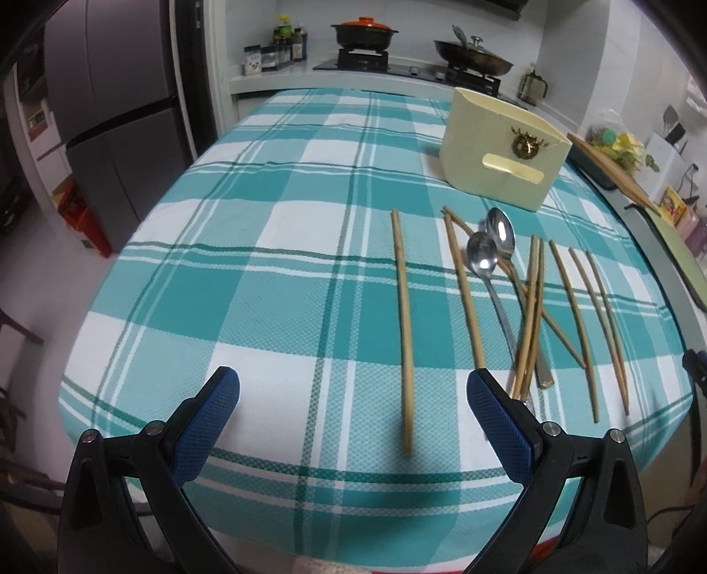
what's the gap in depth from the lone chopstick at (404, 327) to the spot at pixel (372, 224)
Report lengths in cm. 7.3
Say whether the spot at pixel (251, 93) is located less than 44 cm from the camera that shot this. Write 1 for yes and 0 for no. 0
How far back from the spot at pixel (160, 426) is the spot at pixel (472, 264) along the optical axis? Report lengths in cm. 17.4
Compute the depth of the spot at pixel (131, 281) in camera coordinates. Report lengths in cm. 20.6
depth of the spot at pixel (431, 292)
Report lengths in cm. 22.3
